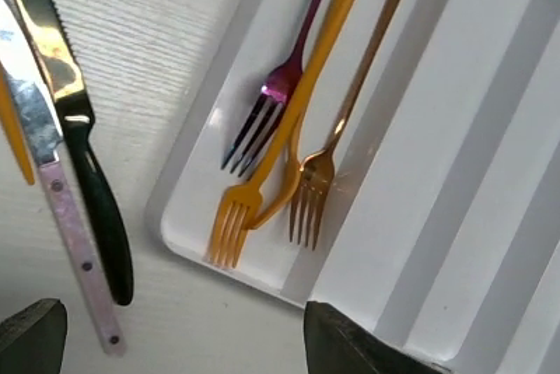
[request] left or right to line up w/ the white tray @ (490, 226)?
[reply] right
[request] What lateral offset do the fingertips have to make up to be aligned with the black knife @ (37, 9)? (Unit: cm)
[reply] 7.8 cm left
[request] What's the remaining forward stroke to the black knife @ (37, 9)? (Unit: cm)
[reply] about 18.1 cm
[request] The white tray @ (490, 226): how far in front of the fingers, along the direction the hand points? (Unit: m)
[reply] about 0.185 m
